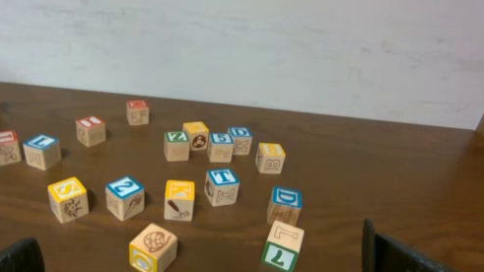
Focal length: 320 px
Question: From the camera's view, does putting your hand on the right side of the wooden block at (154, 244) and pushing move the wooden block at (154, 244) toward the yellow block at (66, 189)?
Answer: yes

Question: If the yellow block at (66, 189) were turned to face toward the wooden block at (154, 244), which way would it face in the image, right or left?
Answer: right

